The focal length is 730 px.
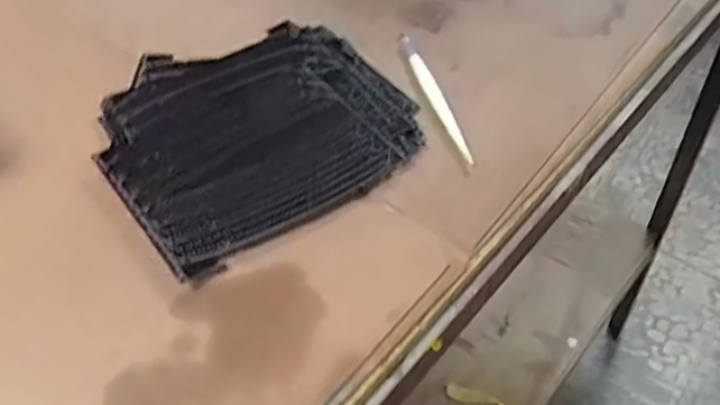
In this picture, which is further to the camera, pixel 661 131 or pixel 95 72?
pixel 661 131

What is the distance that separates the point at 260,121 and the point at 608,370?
34.40 inches

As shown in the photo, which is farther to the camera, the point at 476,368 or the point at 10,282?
the point at 476,368

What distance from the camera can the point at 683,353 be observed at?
1.17 meters

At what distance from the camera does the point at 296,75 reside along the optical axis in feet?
1.69

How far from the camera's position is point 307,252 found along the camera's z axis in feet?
1.39

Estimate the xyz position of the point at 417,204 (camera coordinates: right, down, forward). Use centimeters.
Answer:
(3.6, 0.1, 45.1)

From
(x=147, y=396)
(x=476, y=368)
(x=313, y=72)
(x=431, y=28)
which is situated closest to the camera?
(x=147, y=396)

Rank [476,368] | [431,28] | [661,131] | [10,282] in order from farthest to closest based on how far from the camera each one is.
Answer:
[661,131]
[476,368]
[431,28]
[10,282]

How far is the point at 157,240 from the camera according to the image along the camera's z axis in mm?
420

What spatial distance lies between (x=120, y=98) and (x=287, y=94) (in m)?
0.12

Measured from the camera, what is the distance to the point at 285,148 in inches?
18.63

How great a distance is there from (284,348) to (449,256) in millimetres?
108

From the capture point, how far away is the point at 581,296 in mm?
971

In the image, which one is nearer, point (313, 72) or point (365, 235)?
point (365, 235)

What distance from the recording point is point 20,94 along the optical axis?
0.52 metres

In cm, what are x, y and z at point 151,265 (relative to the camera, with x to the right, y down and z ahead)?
(-11.7, 3.5, 41.8)

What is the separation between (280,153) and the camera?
471 mm

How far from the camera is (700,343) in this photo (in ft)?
3.85

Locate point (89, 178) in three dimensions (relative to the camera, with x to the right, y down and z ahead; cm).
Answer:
(-16.6, -1.5, 45.9)

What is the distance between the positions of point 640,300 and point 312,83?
0.91m

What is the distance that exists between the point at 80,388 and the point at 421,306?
0.581ft

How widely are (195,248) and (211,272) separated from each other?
1.6 cm
